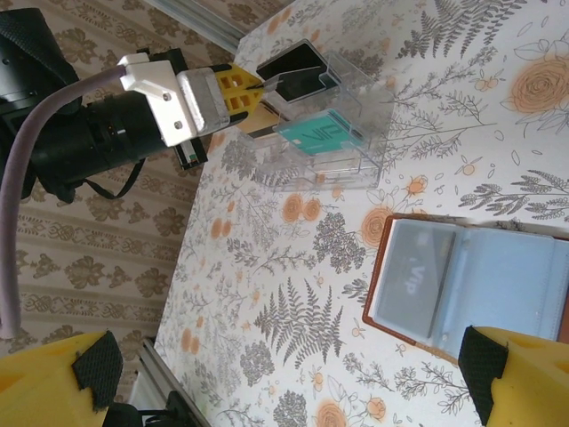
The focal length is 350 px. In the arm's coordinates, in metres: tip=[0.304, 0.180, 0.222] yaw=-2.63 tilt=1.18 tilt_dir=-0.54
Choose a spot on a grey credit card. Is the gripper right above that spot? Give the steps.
Grey credit card: pixel (420, 249)
Where the gripper would land: (554, 369)
Error right in the picture ≈ -0.062 m
Error up in the picture ≈ 0.096 m
Picture right, in the arm's axes = (cos(yaw), sin(yaw)) = (cos(-2.63), sin(-2.63)) = (-0.872, -0.490)
Picture up, in the arm's axes = (-sin(yaw), cos(yaw)) = (0.490, -0.872)
Move = error right · picture right + error up · picture up = -0.062 · (-0.872, -0.490) + 0.096 · (0.490, -0.872) = (0.101, -0.053) m
Goal = tip + move = (0.304, 0.180) + (0.101, -0.053) = (0.405, 0.127) m
Length of the move = √(0.101² + (-0.053)²) = 0.114 m
Lined up (within 0.02 m)? 0.114 ≥ 0.02, so no
